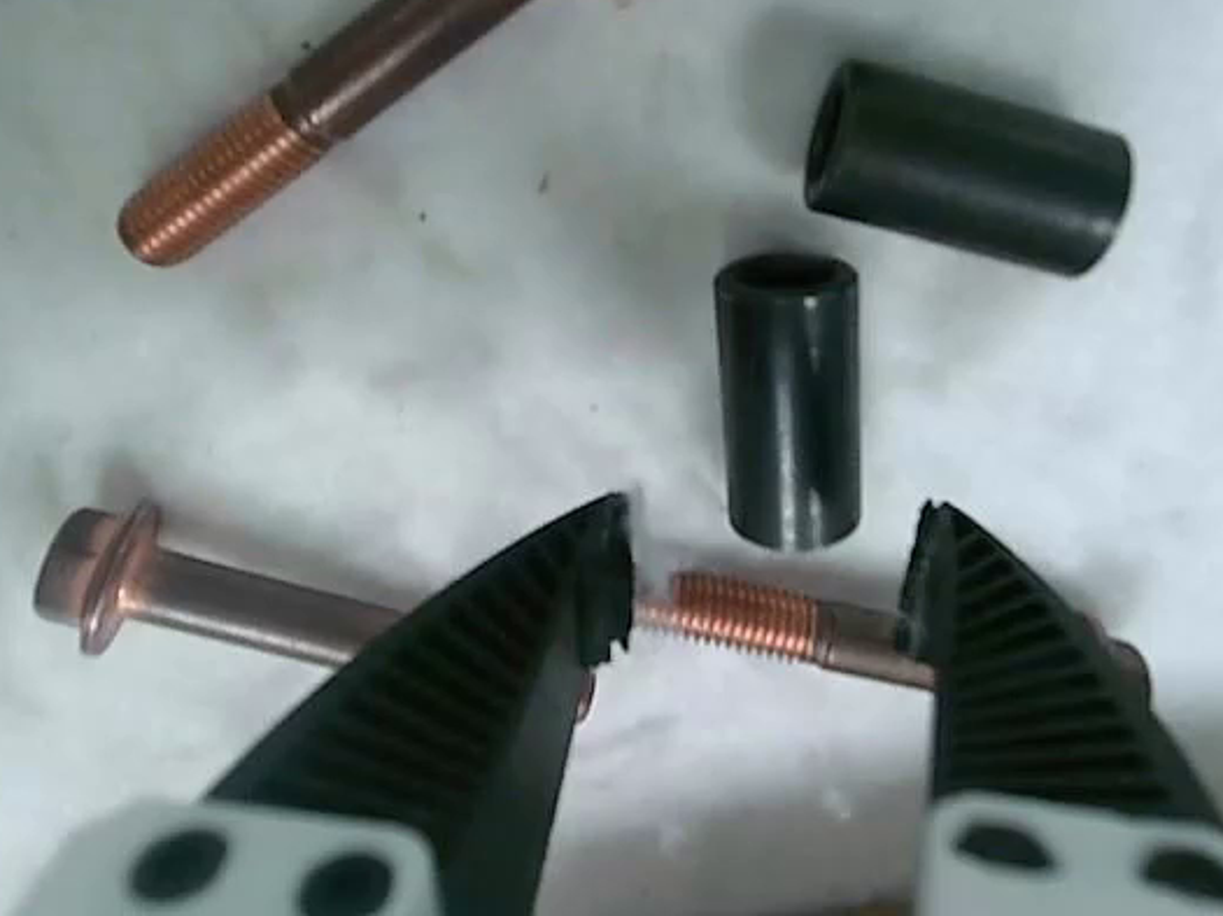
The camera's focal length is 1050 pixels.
The estimated width of the black sleeve at pixel x=788, y=399 is 1.7cm.
The 3D distance between the black sleeve at pixel x=788, y=399 and the bolt at pixel x=730, y=616 comes to 3.7cm.
The camera sees the bolt at pixel x=730, y=616 at a depth of 14.7cm.
Along the camera's viewing axis, the black sleeve at pixel x=788, y=399 is 12.7cm out.
Lengthwise, the black sleeve at pixel x=788, y=399 comes in at around 3.8cm.
